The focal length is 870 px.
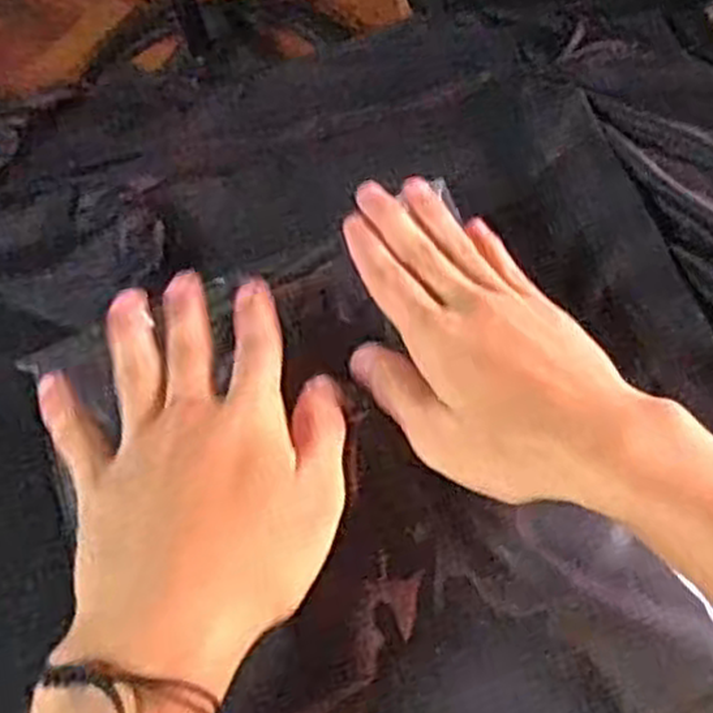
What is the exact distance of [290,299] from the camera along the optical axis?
1.557ft

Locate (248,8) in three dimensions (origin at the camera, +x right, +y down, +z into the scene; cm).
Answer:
(-18.8, -61.5, 152.7)

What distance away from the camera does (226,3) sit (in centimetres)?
151.5

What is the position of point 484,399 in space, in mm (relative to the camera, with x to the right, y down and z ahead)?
(56, 17, 376)

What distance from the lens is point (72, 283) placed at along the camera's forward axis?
513 mm

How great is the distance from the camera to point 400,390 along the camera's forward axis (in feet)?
1.307

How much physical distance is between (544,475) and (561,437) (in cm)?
1.7

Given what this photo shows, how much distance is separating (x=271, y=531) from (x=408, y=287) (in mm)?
133

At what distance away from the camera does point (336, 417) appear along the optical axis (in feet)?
1.272

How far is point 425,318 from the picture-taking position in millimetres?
399

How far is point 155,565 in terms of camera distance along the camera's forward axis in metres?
0.328

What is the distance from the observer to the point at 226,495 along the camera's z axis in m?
0.346

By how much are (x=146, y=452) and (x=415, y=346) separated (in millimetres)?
118

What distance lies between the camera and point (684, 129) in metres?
0.514

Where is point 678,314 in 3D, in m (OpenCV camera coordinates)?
(0.180, -0.022, 0.467)

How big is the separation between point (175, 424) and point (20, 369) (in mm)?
157

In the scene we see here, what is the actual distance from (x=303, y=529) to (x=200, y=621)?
48 millimetres
